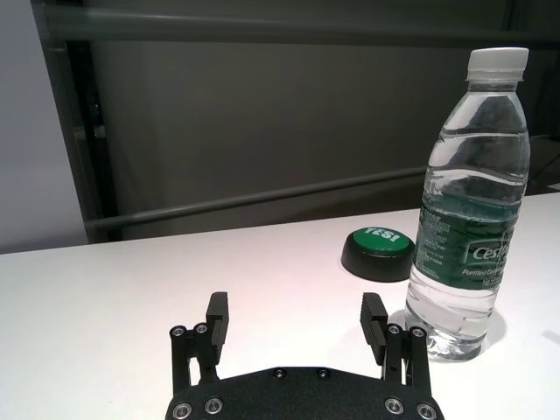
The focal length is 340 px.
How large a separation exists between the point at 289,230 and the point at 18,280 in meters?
0.347

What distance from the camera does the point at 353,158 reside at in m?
1.139

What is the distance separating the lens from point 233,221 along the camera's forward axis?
1042 millimetres

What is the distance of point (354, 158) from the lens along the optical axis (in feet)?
3.746

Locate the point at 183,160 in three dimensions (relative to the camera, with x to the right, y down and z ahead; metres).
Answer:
(-0.254, -0.133, 0.929)

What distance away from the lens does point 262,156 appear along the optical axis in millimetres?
1011

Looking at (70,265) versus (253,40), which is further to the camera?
(253,40)

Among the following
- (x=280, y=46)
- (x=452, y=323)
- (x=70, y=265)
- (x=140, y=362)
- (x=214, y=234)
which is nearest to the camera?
(x=452, y=323)

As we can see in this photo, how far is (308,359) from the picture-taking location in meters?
0.281

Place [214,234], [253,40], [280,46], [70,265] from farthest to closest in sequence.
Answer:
1. [280,46]
2. [253,40]
3. [214,234]
4. [70,265]

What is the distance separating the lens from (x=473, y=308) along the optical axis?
24.8 cm

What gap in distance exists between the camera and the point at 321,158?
1093mm

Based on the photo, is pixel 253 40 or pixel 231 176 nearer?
pixel 253 40

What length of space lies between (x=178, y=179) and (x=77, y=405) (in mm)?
745

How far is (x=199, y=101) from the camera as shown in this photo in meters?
0.889

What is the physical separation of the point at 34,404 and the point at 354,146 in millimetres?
1036

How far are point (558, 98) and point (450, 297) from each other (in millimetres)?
1245

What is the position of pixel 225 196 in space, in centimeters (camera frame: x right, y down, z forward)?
(-15.3, -3.9, 101.5)

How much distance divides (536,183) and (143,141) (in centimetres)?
114.2

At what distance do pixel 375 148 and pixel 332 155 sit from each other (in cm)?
16.4

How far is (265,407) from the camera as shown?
96 millimetres

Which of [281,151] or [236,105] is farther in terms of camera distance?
[281,151]

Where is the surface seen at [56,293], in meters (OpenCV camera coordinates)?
(-0.244, 0.093, 0.375)
